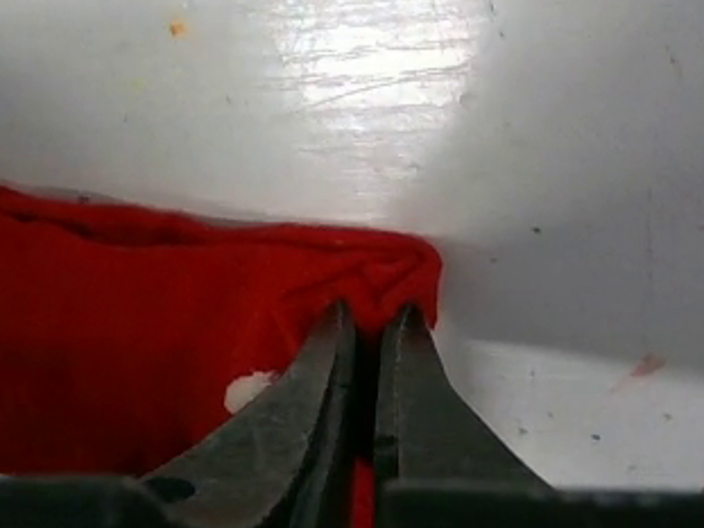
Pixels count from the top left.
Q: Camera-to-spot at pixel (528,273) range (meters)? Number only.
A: 0.142
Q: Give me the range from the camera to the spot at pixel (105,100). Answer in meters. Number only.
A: 0.153
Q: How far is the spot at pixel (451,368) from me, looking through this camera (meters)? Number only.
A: 0.159
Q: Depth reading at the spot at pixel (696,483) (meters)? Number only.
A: 0.154
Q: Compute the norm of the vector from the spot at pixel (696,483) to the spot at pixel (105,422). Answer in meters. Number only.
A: 0.117
